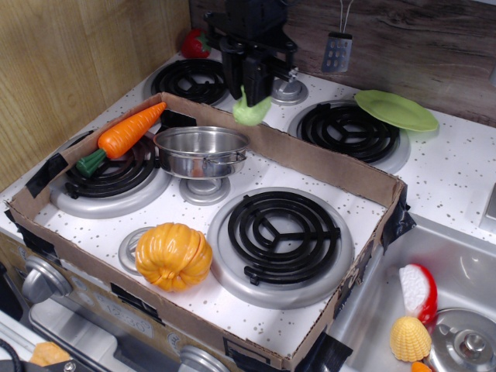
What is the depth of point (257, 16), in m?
0.372
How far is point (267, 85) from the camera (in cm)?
42.5
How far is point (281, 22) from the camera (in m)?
0.396
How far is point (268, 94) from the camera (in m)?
0.432
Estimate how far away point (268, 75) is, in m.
0.418
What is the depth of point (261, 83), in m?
0.417
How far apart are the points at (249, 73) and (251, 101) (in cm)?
3.0
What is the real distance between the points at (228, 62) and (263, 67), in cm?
3.5
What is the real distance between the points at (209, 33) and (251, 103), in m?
0.074
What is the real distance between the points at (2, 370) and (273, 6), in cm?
31.6
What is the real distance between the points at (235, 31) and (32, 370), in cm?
28.2
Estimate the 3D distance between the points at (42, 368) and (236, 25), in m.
0.280
